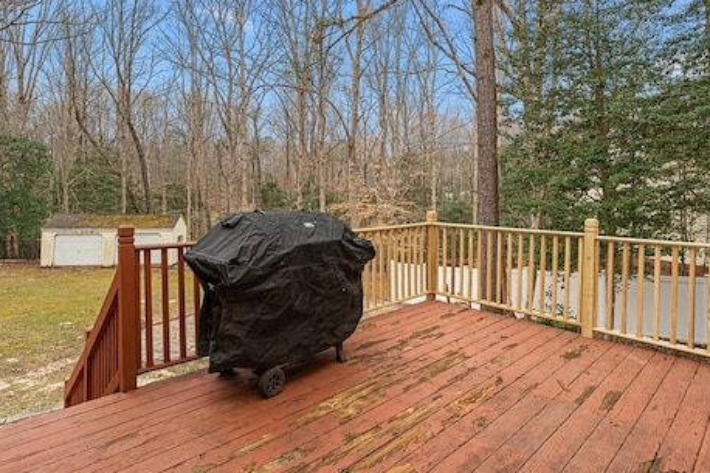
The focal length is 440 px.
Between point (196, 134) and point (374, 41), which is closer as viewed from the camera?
point (374, 41)

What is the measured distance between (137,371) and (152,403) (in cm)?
31

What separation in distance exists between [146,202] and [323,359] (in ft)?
51.2

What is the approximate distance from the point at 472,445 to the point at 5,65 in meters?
19.6

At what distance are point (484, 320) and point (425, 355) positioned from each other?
3.70ft

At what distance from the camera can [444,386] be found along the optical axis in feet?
9.28

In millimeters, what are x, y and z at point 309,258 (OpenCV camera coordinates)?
(-277, 127, 2725)

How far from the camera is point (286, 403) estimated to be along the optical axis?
8.59 ft

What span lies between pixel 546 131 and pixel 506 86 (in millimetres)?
1015

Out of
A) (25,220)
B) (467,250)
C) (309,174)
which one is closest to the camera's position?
(467,250)

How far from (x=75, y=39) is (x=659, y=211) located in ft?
59.3

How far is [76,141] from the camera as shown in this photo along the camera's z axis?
16.8 meters

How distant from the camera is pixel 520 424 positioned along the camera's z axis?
2.37 meters

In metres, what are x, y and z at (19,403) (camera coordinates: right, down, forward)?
(-3.35, 1.66, 4.60)

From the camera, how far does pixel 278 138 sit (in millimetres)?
18424

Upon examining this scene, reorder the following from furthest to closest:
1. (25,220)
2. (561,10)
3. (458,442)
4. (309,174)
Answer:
(309,174) > (25,220) > (561,10) > (458,442)

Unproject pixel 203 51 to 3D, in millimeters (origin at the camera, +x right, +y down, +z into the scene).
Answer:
(-5193, -6393, 15013)

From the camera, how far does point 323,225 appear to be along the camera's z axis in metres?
2.95

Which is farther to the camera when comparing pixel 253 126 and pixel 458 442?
pixel 253 126

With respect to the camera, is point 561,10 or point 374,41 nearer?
point 561,10

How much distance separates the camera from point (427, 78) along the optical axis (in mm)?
15352

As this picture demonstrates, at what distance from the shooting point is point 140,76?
15950 mm

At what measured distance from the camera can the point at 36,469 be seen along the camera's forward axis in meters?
2.02
